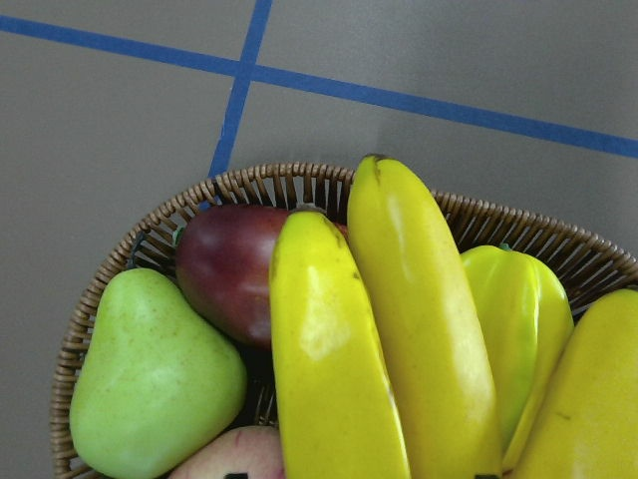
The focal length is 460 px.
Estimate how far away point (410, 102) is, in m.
0.267
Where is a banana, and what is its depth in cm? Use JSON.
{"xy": [340, 424], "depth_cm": 14.2}
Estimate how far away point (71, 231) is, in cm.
27.4
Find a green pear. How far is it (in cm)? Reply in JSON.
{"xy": [160, 386], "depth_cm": 18.3}
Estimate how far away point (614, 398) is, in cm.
14.1
